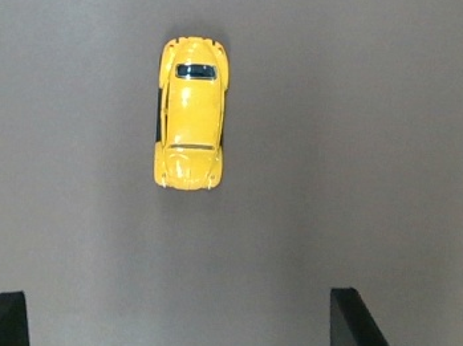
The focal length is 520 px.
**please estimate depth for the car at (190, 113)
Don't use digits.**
Thirty-four centimetres.

